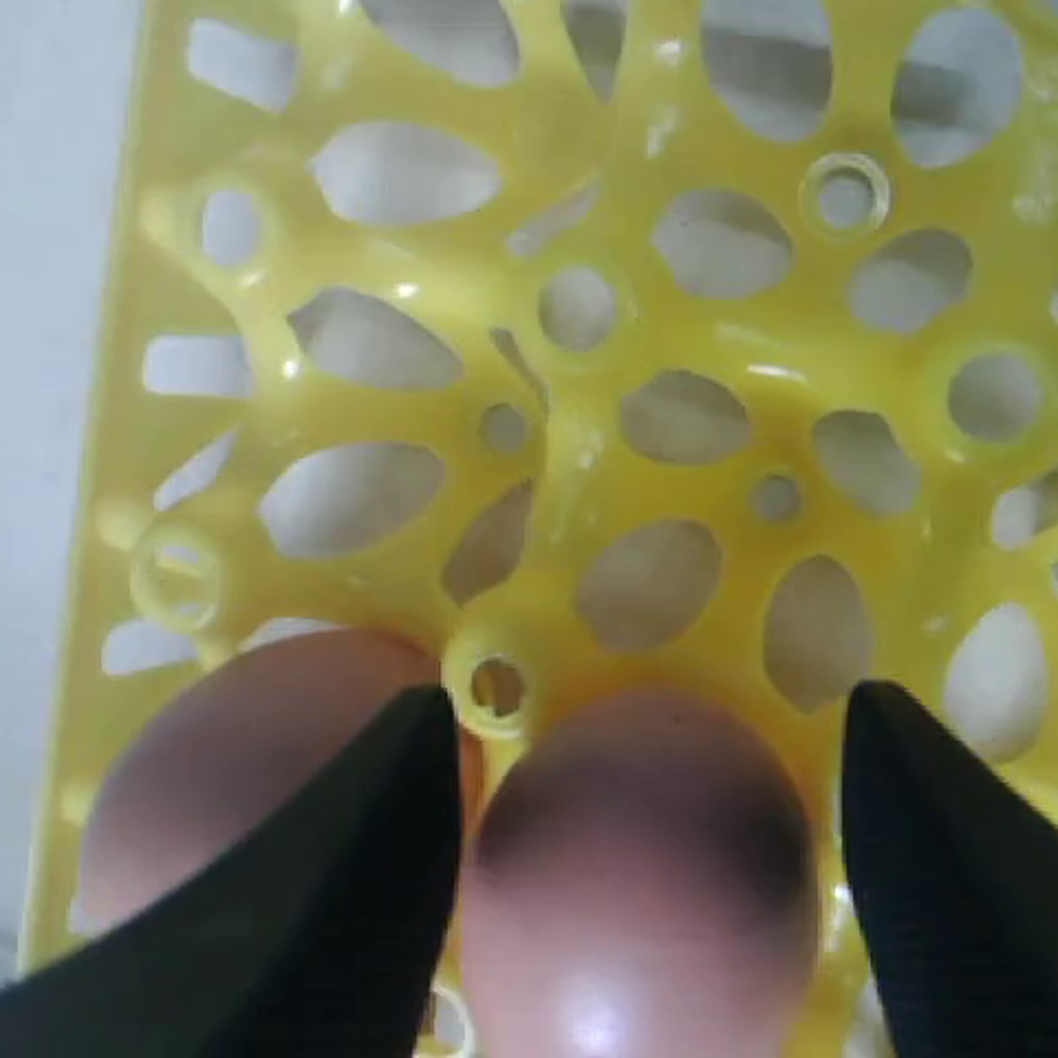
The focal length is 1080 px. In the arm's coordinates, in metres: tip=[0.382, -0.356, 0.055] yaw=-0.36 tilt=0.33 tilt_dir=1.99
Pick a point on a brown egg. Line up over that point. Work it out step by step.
Brown egg: at (635, 924)
Spot straight below the gripper: (650, 769)
Offset right in the picture ≈ 0.002 m
Offset up in the picture ≈ -0.009 m
Picture right, in the arm's axes = (cos(yaw), sin(yaw)) = (cos(-0.36), sin(-0.36)) = (0.936, -0.352)
Picture up, in the arm's axes = (-sin(yaw), cos(yaw)) = (0.352, 0.936)
Move = offset right × picture right + offset up × picture up = 0.002 × (0.936, -0.352) + (-0.009) × (0.352, 0.936) = (-0.001, -0.009) m
Goal = tip + move = (0.382, -0.356) + (-0.001, -0.009) = (0.381, -0.365) m
Length of the move = √((-0.001)² + (-0.009)²) = 0.009 m
Lined up before the move (within 0.02 m)? 0.009 < 0.02, so yes
